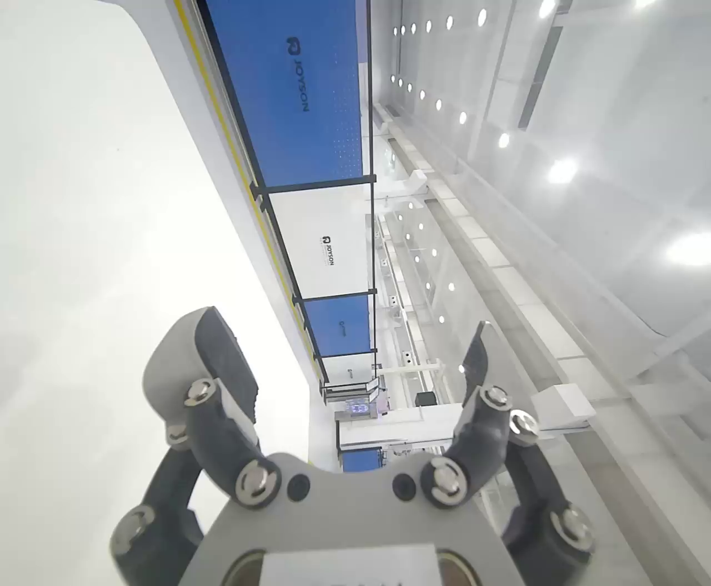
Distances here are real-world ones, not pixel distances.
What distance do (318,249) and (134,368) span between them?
2.394 metres

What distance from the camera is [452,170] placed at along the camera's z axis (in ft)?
19.183

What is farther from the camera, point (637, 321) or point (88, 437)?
point (637, 321)

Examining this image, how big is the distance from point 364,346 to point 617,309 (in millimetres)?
3250

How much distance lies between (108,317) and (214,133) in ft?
6.565

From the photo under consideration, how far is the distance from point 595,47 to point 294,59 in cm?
358.9

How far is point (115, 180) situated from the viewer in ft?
0.754

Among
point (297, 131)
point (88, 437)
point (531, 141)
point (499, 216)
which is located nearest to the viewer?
point (88, 437)

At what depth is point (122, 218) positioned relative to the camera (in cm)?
23.5

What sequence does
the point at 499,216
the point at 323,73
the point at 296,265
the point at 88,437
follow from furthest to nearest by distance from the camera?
the point at 499,216, the point at 296,265, the point at 323,73, the point at 88,437

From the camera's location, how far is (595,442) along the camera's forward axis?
328.8 cm

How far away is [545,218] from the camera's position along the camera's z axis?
385.4 cm

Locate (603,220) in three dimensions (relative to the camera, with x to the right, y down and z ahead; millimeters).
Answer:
(3087, -1114, 3029)

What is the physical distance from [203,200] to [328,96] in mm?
2010

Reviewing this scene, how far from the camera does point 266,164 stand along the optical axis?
84.25 inches

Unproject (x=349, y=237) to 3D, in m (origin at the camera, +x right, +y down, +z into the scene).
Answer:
(-0.033, -0.708, 2.447)

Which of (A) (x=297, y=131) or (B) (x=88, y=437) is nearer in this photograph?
(B) (x=88, y=437)

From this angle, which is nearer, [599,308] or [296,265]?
[296,265]

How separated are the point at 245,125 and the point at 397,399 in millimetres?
5765

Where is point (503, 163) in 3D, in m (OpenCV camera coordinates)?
(2.694, -2.622, 4.442)

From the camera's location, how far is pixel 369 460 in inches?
184.55

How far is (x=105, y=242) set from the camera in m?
0.215

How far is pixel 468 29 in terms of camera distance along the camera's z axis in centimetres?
459.0
